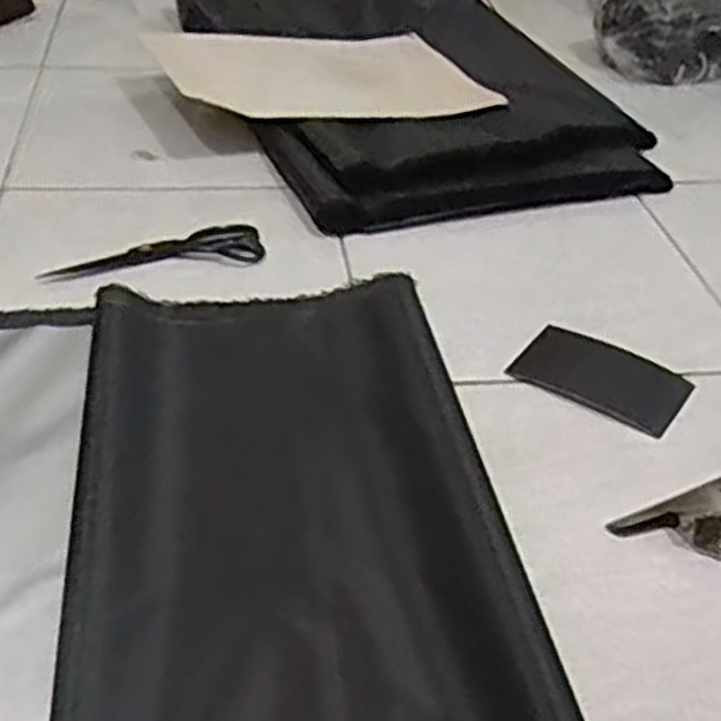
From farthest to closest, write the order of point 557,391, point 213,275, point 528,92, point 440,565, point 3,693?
point 528,92 > point 213,275 > point 557,391 > point 440,565 > point 3,693

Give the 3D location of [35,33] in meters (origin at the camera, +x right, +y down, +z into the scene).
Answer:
(-0.538, -0.540, 1.510)

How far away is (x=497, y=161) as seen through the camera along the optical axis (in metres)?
1.185

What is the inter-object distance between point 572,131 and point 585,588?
29.22 inches

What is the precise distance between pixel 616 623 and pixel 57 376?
0.517 metres

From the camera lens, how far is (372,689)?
23.10 inches

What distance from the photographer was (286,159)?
1170mm

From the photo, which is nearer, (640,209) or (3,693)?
(3,693)

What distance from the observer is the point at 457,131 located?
1305mm

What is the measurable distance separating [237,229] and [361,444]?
39.1 cm

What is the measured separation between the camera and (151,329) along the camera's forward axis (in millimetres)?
849

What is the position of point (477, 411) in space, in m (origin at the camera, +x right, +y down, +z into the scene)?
(0.104, 0.046, 0.811)

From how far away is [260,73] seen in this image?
1.363 metres

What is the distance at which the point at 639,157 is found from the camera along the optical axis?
49.35 inches

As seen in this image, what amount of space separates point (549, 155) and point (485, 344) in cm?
41.4

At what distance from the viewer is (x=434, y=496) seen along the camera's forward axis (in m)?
0.714

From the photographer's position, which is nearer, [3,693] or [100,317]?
[3,693]

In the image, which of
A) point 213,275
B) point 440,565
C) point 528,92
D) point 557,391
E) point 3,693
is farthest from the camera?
point 528,92

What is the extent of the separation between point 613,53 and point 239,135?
2.252 feet

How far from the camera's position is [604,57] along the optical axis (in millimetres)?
1559

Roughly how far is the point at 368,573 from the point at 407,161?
64.9 cm

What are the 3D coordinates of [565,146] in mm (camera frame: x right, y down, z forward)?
(271, -282, 1221)

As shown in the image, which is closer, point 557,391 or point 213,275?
point 557,391
